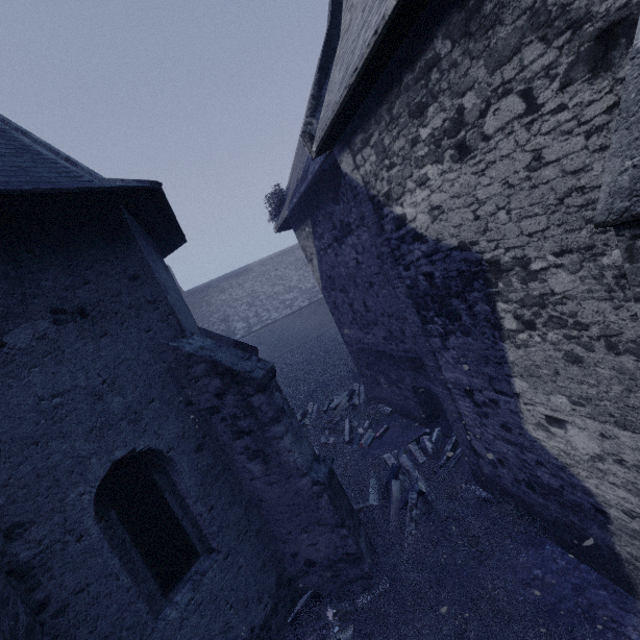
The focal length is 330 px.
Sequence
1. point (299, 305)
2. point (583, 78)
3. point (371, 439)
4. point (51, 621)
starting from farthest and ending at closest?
point (299, 305) > point (371, 439) > point (51, 621) > point (583, 78)

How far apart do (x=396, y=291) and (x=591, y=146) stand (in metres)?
3.54

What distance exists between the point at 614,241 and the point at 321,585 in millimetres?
6153

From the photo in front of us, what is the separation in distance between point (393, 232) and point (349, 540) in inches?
190

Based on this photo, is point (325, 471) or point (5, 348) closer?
point (5, 348)

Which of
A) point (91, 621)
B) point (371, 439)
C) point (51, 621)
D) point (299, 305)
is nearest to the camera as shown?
point (51, 621)

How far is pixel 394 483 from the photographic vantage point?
6839 millimetres

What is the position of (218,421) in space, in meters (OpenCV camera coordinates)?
(-1.55, 1.55, 5.07)

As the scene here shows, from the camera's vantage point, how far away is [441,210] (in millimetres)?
4010

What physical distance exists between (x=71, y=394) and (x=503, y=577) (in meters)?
6.38

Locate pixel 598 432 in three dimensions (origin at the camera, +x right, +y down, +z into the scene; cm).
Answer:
(286, 115, 346)

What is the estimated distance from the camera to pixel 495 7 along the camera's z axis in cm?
256

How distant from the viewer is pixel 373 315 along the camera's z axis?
28.8ft

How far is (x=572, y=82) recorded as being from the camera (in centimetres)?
235

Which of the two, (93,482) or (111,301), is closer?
(93,482)

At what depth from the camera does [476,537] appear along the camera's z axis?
5.34 m

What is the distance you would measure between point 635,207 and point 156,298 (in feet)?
17.2

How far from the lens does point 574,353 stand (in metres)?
3.30

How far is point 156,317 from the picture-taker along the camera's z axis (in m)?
4.95

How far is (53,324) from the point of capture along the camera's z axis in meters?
3.94

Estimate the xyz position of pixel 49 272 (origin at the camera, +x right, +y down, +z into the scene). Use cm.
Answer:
(-332, -58, 405)

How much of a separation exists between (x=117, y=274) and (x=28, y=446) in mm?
2316

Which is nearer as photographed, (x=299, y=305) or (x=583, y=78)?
(x=583, y=78)
